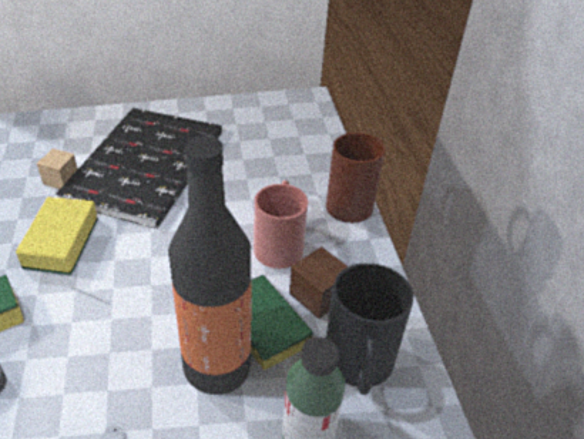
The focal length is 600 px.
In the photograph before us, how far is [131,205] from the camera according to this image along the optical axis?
0.823 meters

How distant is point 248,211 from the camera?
33.49 inches

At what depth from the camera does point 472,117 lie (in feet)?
3.603

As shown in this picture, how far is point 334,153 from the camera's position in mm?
791

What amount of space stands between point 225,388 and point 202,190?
10.22 inches

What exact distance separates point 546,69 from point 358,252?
0.364 m

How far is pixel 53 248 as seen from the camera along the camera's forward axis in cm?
72.9

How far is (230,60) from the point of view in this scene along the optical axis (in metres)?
1.120

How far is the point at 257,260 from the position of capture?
78.4 cm

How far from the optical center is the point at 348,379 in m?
0.656

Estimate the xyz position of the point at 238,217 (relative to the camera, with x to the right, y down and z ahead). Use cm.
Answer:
(-7.6, -0.3, 84.1)

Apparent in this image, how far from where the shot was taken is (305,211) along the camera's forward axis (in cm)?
73.2

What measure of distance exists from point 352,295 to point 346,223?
0.194 m

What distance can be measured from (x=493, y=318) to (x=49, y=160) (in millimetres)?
780

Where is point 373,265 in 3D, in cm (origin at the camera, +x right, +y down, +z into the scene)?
(8.1, 4.8, 63.7)

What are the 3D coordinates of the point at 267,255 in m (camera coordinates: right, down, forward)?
(-0.033, 0.046, 0.763)
